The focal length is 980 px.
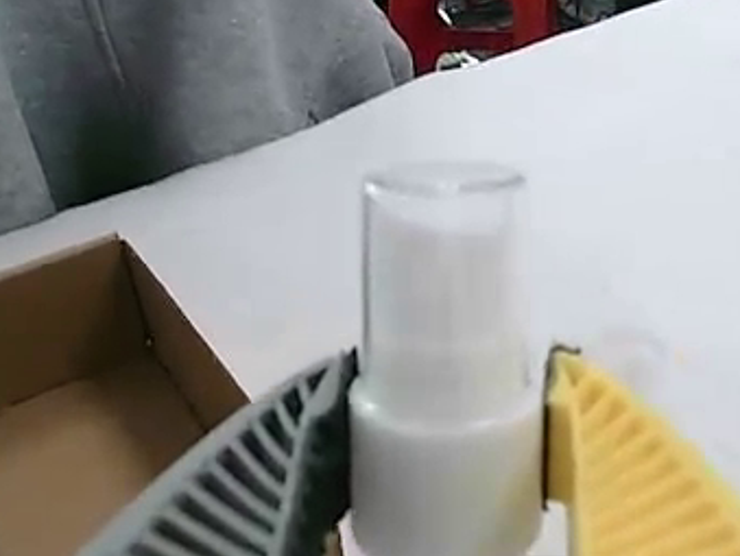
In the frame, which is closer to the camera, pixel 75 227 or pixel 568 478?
pixel 568 478

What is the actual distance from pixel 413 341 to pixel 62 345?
277mm

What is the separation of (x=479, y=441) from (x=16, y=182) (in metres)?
0.362

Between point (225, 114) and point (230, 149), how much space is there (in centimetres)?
1.9

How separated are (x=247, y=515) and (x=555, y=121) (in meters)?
0.487

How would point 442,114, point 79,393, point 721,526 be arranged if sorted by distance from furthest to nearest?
point 442,114, point 79,393, point 721,526

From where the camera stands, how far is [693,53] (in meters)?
0.624

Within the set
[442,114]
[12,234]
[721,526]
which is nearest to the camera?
[721,526]

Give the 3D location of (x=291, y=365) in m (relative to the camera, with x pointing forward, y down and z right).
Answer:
(0.394, 0.034, -0.031)

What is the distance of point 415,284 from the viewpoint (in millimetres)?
112

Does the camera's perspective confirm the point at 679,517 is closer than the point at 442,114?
Yes

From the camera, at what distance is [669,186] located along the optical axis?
19.10 inches

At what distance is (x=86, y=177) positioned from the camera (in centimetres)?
47.7

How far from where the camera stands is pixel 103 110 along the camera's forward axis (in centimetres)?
46.4

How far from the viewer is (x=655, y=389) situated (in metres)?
0.361

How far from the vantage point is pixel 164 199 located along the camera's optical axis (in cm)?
51.1

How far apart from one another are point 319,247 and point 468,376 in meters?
0.356

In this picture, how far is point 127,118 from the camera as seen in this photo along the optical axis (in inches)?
18.56

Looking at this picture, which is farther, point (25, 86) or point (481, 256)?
point (25, 86)

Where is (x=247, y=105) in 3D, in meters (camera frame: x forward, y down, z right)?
(0.480, -0.083, -0.059)

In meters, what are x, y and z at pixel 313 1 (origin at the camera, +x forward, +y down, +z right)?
(0.489, -0.138, -0.028)

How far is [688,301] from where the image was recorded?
0.404m

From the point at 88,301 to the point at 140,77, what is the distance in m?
0.143
